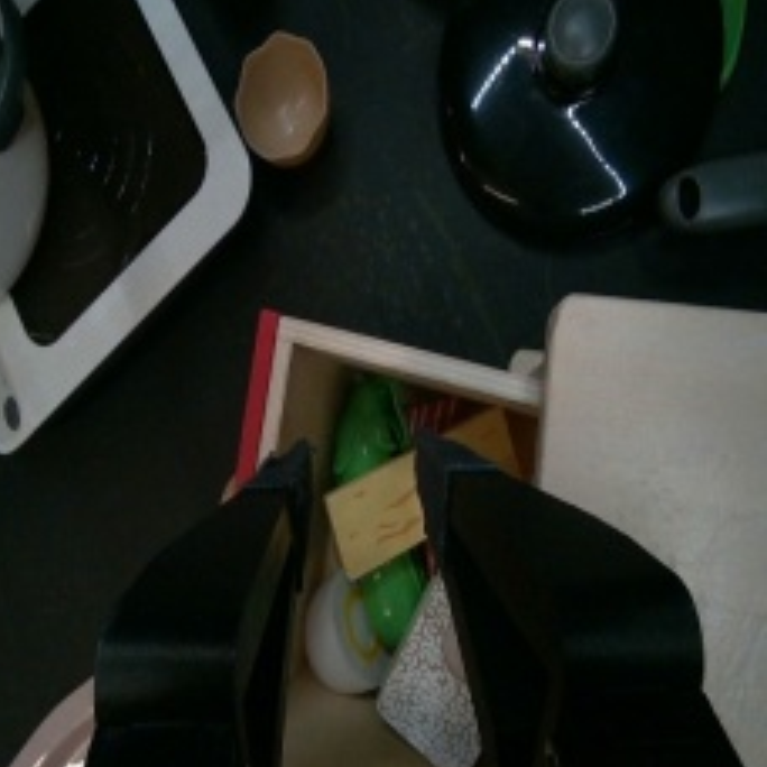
Input: How wide must the gripper open to fit around the small wooden bowl @ <287, 99>? A rough figure will do.
Output: 44 millimetres
Input: depth from camera for the small wooden bowl @ <287, 99>
A rough figure will do.
Output: 254 millimetres
Input: Need depth of the black pot lid @ <580, 105> from the camera. A rough figure will do.
Output: 219 millimetres
Input: what is distance between the small wooden bowl @ <287, 99> and the black pot lid @ <580, 105>
A rough figure will do.
Output: 132 millimetres
